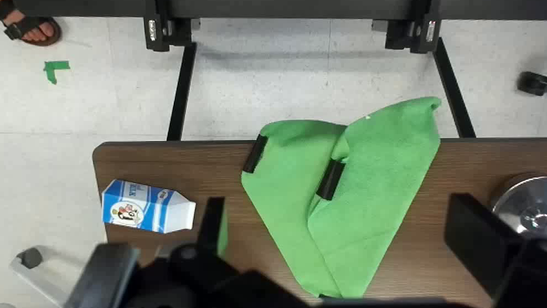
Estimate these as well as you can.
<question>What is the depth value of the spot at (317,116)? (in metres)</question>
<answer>1.22</answer>
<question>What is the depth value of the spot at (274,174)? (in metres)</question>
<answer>0.49</answer>
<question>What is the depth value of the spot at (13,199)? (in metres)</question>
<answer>1.38</answer>
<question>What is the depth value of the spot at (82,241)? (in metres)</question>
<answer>1.43</answer>
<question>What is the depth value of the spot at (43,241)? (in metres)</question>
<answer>1.44</answer>
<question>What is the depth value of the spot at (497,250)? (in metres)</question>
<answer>0.12</answer>
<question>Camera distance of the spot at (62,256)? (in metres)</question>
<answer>1.46</answer>
